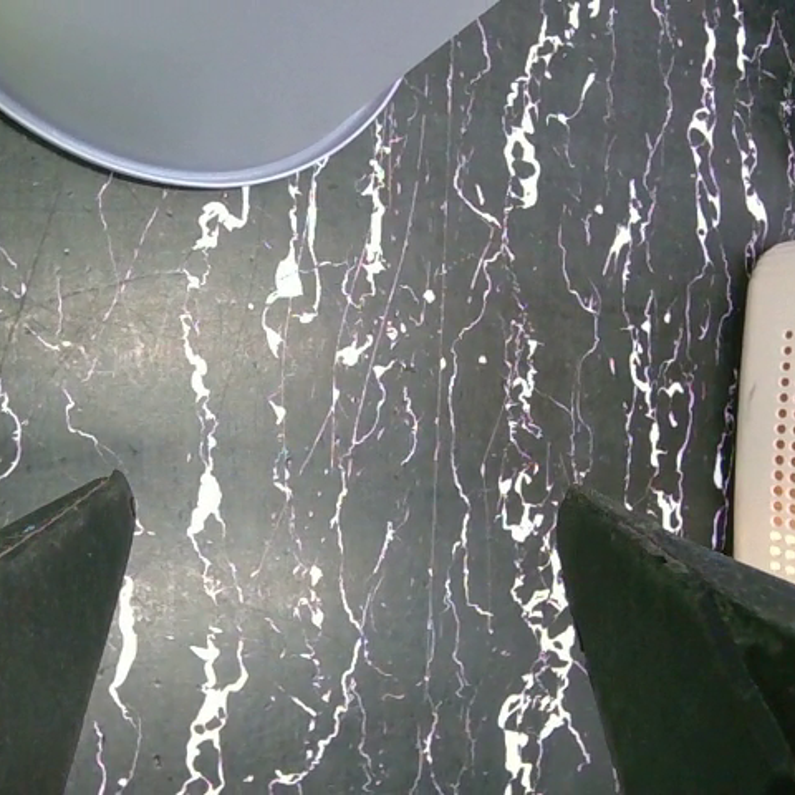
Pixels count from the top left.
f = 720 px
1. Would you say the grey container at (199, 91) is less than 32 cm from the gripper's fingertips? Return a boolean.
True
